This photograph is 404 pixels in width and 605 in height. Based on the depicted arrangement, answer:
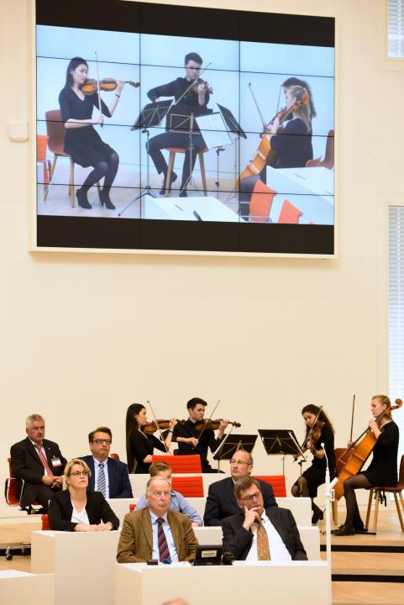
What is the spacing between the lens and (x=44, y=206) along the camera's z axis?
2162 cm

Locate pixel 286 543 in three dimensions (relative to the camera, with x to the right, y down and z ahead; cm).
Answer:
(51, 145, 1207)

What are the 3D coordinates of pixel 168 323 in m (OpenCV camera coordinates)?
(-0.38, 0.24, 22.58)

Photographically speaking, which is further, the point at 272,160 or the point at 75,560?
the point at 272,160

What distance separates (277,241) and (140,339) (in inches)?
78.6

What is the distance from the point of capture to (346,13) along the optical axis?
23.8 m

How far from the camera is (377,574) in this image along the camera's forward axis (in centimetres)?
1532

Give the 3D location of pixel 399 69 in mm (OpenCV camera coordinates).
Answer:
(2365, -2793, 24079)

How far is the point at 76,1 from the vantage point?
71.9 feet

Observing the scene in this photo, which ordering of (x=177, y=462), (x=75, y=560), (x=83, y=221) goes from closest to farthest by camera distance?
(x=75, y=560) → (x=177, y=462) → (x=83, y=221)

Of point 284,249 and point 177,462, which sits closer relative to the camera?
point 177,462

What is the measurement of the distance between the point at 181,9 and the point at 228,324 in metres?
3.60

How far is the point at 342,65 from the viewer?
2368cm

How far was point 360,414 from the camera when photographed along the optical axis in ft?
76.5

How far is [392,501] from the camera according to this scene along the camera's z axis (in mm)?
23351

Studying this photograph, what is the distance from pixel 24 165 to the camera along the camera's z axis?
21.8 m

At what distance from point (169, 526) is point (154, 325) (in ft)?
34.2

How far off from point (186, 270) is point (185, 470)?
16.1ft

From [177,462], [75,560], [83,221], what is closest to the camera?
[75,560]

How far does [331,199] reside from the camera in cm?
2330

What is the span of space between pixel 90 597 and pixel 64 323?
9631 millimetres

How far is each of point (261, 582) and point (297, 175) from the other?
1283cm
